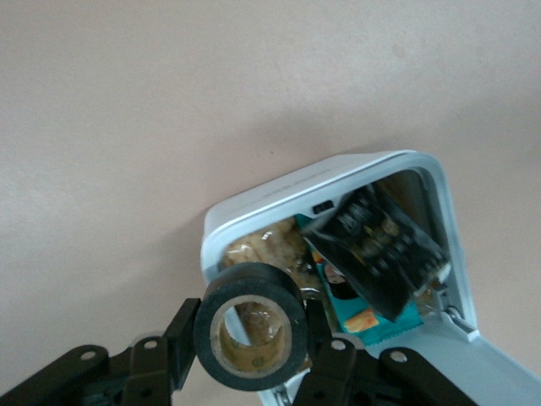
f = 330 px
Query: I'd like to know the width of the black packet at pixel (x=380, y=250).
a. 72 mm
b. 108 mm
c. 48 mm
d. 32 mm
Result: a
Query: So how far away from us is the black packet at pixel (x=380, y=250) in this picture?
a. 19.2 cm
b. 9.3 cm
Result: a
